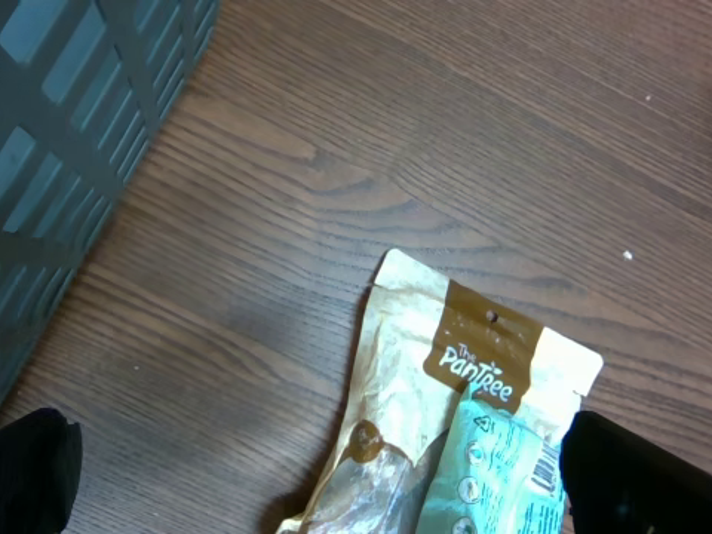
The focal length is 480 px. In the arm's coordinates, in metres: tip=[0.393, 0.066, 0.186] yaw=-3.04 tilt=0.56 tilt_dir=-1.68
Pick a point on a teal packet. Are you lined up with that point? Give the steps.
Teal packet: at (496, 491)
Where the gripper would land: (259, 353)
Error right in the image ≈ 0.122 m
Error up in the image ≈ -0.068 m
Image right, in the arm's axes = (cos(yaw), sin(yaw)) = (cos(-3.04), sin(-3.04)) = (-0.995, -0.101)
Image up, in the arm's axes = (-sin(yaw), cos(yaw)) = (0.101, -0.995)
Move = error right · image right + error up · image up = 0.122 · (-0.995, -0.101) + (-0.068) · (0.101, -0.995) = (-0.128, 0.055) m
Target = tip + move = (0.393, 0.066) + (-0.128, 0.055) = (0.265, 0.121) m
Distance to move = √((-0.128)² + 0.055²) = 0.139 m
Lined up (within 0.02 m)? 0.139 ≥ 0.02, so no
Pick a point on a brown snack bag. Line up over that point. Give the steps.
Brown snack bag: at (445, 341)
Where the gripper would land: (259, 353)
Error right in the image ≈ 0.106 m
Error up in the image ≈ 0.008 m
Image right, in the arm's axes = (cos(yaw), sin(yaw)) = (cos(-3.04), sin(-3.04)) = (-0.995, -0.101)
Image up, in the arm's axes = (-sin(yaw), cos(yaw)) = (0.101, -0.995)
Move = error right · image right + error up · image up = 0.106 · (-0.995, -0.101) + 0.008 · (0.101, -0.995) = (-0.105, -0.019) m
Target = tip + move = (0.393, 0.066) + (-0.105, -0.019) = (0.288, 0.047) m
Distance to move = √((-0.105)² + (-0.019)²) = 0.107 m
Lined up to begin with (within 0.02 m)? 0.107 ≥ 0.02, so no
